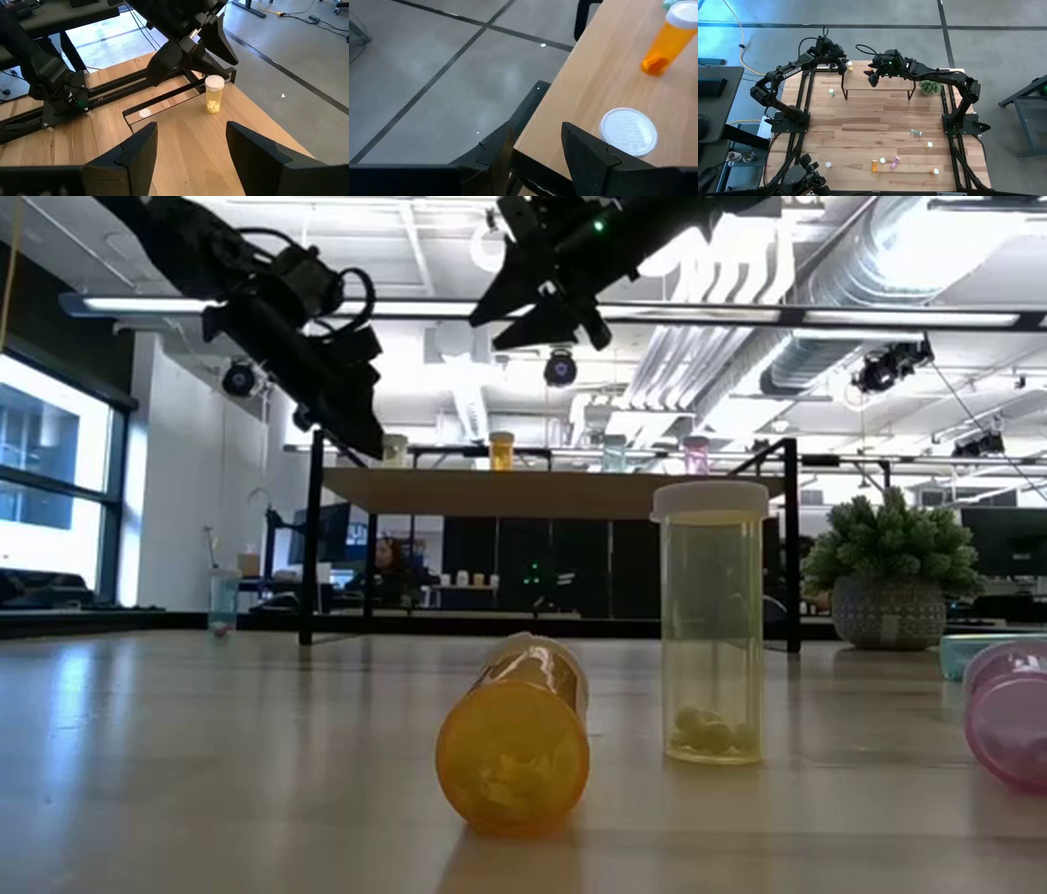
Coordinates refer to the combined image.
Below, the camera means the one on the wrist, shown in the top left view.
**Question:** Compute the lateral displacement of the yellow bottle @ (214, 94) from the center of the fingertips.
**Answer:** 0.039 metres to the right

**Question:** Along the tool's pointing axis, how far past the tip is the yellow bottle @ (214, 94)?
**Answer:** ~0.136 metres

